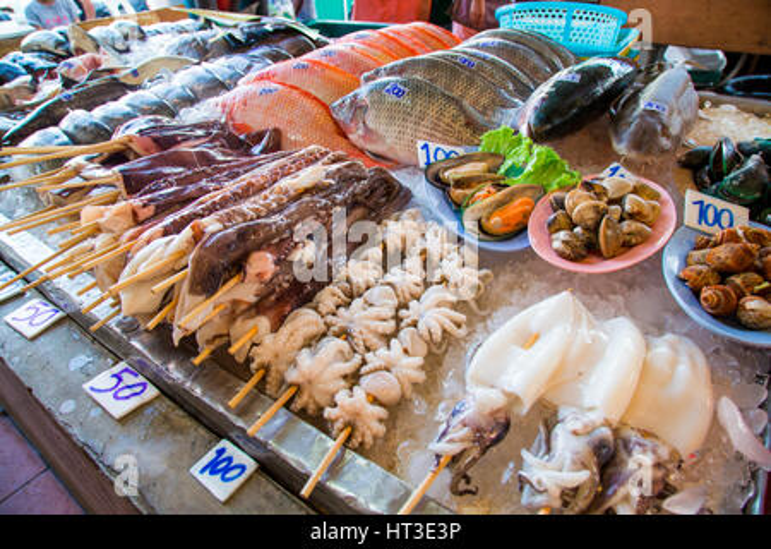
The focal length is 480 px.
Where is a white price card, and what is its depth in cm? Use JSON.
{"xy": [120, 390], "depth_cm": 46.7}
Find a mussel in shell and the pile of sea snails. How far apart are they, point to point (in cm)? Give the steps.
Mussel in shell: pixel (502, 213), depth ≈ 50.2 cm
Pile of sea snails: pixel (602, 217), depth ≈ 46.5 cm
Gap in the image plane ≈ 8.8 cm
Depth gap = 50.2 - 46.5 = 3.7 cm
Distance = sqrt(gap in the image plane^2 + depth gap^2) = sqrt(8.8^2 + 3.7^2) = 9.5 cm
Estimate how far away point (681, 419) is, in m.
0.357
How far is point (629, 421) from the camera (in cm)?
36.9
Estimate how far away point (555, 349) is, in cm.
37.6
